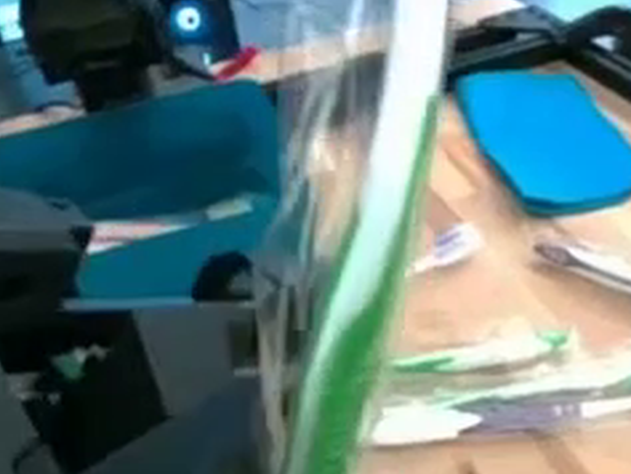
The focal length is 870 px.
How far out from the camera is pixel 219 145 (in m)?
0.633

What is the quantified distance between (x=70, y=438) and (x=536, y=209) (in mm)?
445

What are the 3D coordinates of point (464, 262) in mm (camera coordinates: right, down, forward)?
(91, 15, 521)

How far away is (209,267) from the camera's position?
189mm

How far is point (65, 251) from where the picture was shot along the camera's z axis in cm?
15.6

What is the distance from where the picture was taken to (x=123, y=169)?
0.633 m

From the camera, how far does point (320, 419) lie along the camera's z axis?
88 millimetres

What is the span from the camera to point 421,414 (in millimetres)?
419

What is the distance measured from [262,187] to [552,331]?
0.845 ft

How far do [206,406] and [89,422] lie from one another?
0.056 meters

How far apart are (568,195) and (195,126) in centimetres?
26.3

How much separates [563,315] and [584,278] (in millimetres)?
37

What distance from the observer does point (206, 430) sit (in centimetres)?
8.9

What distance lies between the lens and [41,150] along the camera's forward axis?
0.620 metres

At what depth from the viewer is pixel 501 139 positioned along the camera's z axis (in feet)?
2.044

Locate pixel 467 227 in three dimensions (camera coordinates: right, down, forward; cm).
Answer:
(9.4, -0.6, 52.6)

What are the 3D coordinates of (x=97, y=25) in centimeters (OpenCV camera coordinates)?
(-13.9, -13.6, 58.1)
